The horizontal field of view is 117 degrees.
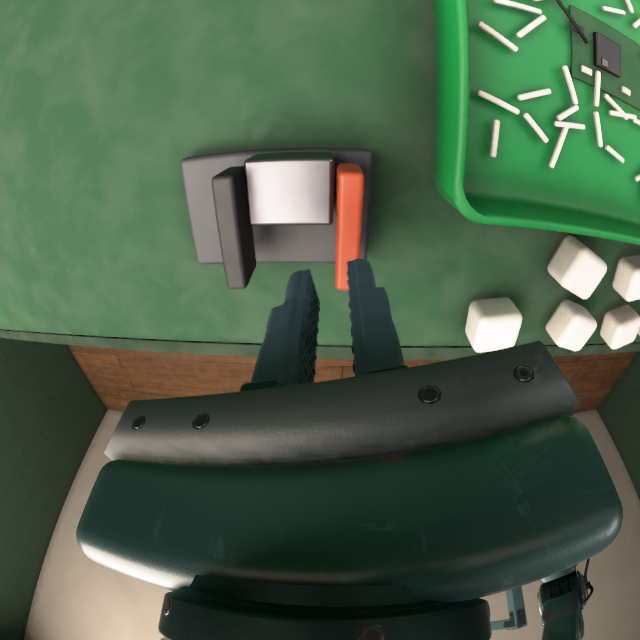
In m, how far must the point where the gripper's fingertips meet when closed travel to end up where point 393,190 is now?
0.12

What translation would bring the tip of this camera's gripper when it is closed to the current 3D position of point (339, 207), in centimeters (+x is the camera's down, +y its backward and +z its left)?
(-4.4, -1.4, -0.5)

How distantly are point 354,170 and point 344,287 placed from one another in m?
0.07

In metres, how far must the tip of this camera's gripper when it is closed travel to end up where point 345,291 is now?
0.13

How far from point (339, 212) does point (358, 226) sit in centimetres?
1.3

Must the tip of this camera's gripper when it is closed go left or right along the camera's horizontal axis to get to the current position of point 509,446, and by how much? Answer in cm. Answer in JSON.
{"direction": "right", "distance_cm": 2.5}

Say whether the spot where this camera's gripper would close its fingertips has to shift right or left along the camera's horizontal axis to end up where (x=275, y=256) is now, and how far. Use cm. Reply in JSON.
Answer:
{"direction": "left", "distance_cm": 4.1}

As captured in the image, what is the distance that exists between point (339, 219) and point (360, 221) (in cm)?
1.2

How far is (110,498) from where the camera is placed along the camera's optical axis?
1.99 inches

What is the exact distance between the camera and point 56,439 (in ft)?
4.08

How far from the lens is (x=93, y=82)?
6.21 inches

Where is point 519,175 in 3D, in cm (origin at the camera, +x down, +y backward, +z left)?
(-11.6, -19.7, -16.0)

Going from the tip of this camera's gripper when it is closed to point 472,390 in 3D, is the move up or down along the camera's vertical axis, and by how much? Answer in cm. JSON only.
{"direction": "down", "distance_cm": 3.2}

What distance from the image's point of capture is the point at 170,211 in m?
0.23

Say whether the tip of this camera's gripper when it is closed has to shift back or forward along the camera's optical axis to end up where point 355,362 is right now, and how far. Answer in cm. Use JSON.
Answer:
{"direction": "back", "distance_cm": 6.2}

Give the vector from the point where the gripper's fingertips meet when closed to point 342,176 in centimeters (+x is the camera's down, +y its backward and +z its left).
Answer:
(-5.8, -0.3, -0.6)

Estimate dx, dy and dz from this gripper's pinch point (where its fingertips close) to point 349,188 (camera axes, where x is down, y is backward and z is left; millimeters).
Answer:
(-52, -6, -10)

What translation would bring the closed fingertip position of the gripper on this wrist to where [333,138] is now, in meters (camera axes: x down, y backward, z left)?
(-0.112, -0.048, -0.004)

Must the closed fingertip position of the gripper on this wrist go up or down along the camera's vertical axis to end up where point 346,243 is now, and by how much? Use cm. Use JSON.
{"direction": "up", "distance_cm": 2.6}

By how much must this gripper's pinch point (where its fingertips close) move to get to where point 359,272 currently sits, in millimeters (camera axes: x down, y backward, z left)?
(-2, 21, -10)
